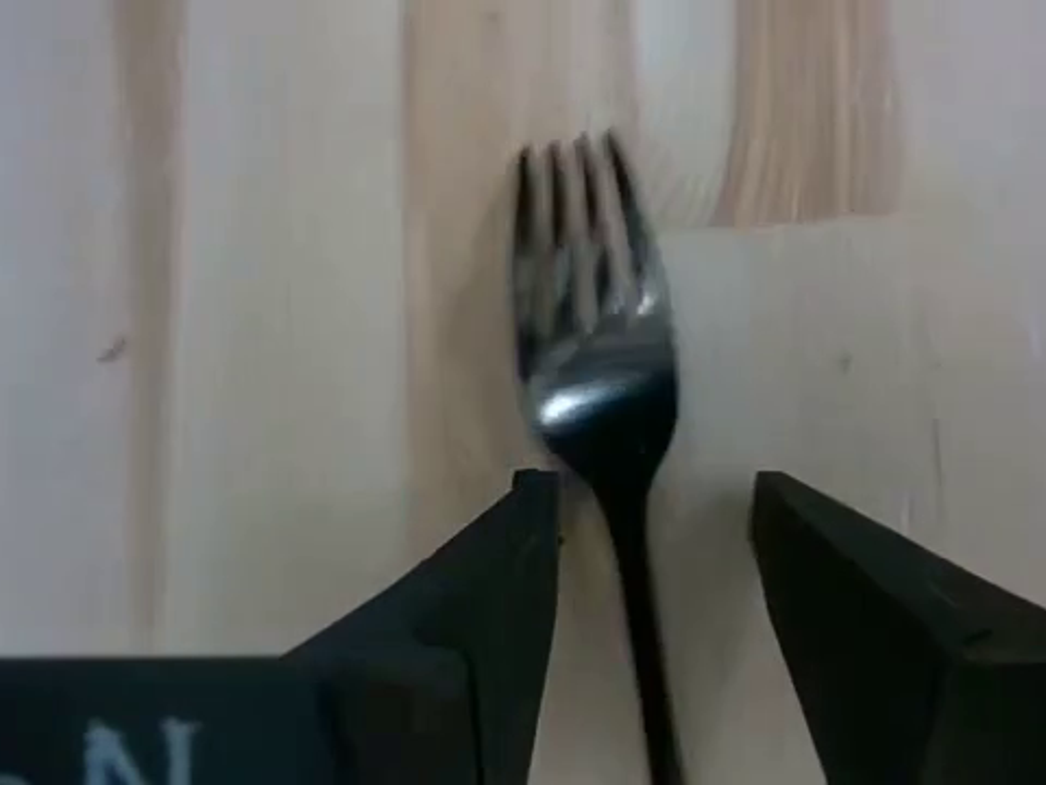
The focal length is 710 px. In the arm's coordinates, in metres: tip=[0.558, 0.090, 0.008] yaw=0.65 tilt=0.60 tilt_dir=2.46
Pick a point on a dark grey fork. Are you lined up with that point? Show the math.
Dark grey fork: pixel (593, 328)
Spot straight below the gripper: (672, 507)
Offset right in the picture ~ -0.011 m
Offset up in the picture ~ 0.026 m
Picture right, in the arm's axes = (cos(yaw), sin(yaw)) = (cos(0.65), sin(0.65)) = (0.796, 0.605)
Picture up, in the arm's axes = (-sin(yaw), cos(yaw)) = (-0.605, 0.796)
Move = offset right * picture right + offset up * picture up = -0.011 * (0.796, 0.605) + 0.026 * (-0.605, 0.796) = (-0.024, 0.014) m
Goal = tip + move = (0.558, 0.090) + (-0.024, 0.014) = (0.534, 0.104) m
Distance to move = sqrt((-0.024)**2 + 0.014**2) = 0.028 m
Lined up (within 0.02 m)? 0.028 >= 0.02, so no
